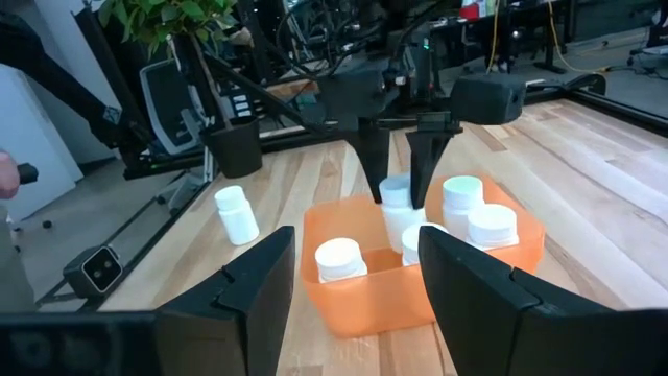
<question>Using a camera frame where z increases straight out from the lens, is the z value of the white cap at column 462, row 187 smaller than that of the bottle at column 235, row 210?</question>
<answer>yes</answer>
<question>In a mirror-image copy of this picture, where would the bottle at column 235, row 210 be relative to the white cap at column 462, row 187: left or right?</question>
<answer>right</answer>
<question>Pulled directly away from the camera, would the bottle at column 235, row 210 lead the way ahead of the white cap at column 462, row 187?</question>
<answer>yes</answer>
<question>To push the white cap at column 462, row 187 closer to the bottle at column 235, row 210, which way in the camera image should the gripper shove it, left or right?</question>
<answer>left</answer>
